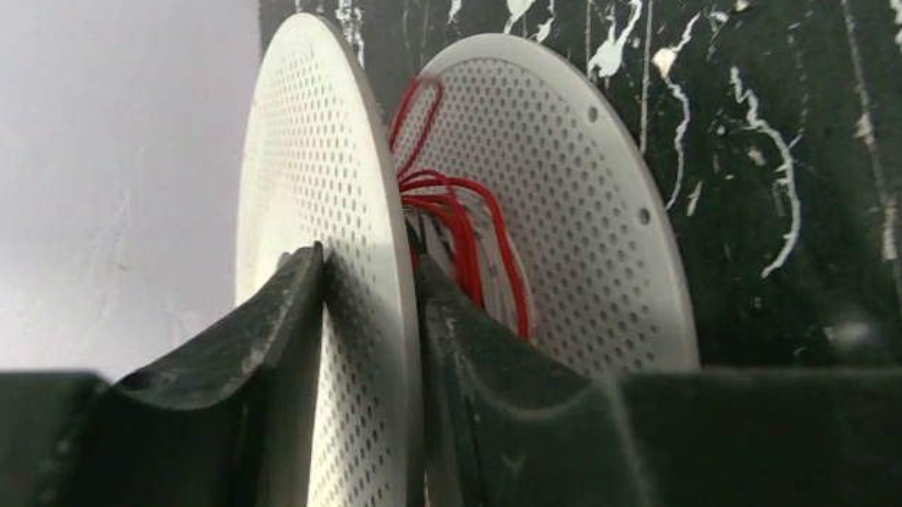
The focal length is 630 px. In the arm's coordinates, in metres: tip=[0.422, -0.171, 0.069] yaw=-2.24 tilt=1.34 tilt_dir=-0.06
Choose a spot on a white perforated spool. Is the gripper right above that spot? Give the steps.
White perforated spool: at (317, 180)
Spot straight below the gripper: (545, 256)
Error right in the image ≈ -0.008 m
Error up in the image ≈ 0.019 m
Image right, in the arm's axes = (cos(yaw), sin(yaw)) = (cos(-2.24), sin(-2.24)) = (-0.620, -0.784)
Image up, in the arm's axes = (-sin(yaw), cos(yaw)) = (0.784, -0.620)
Move = error right · image right + error up · image up = -0.008 · (-0.620, -0.784) + 0.019 · (0.784, -0.620) = (0.020, -0.006) m
Goal = tip + move = (0.422, -0.171) + (0.020, -0.006) = (0.442, -0.177) m
Length of the move = √(0.020² + (-0.006)²) = 0.021 m
Lined up (within 0.02 m)? 0.021 ≥ 0.02, so no
